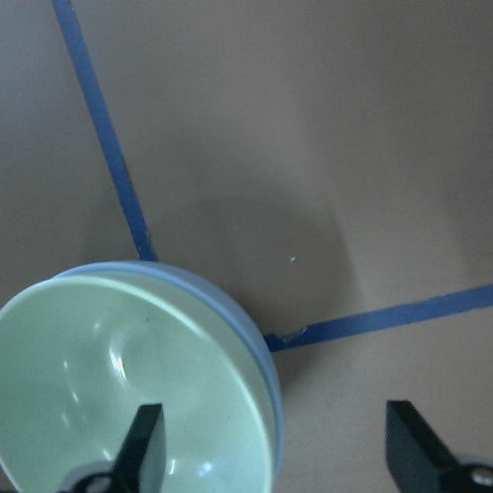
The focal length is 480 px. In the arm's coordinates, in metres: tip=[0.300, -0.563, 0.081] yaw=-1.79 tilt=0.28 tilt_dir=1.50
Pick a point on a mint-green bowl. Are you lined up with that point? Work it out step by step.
Mint-green bowl: at (98, 341)
Spot straight below the gripper: (308, 338)
Offset right in the picture ≈ -0.108 m
Offset up in the picture ≈ -0.003 m
Picture right, in the arm's axes = (cos(yaw), sin(yaw)) = (cos(-1.79), sin(-1.79)) = (-0.217, -0.976)
Picture up, in the arm's axes = (-sin(yaw), cos(yaw)) = (0.976, -0.217)
Move = offset right × picture right + offset up × picture up = -0.108 × (-0.217, -0.976) + (-0.003) × (0.976, -0.217) = (0.021, 0.106) m
New position = tip + move = (0.300, -0.563) + (0.021, 0.106) = (0.321, -0.457) m
Distance to move = √(0.021² + 0.106²) = 0.108 m
Lined up (within 0.02 m)? 0.108 ≥ 0.02, so no
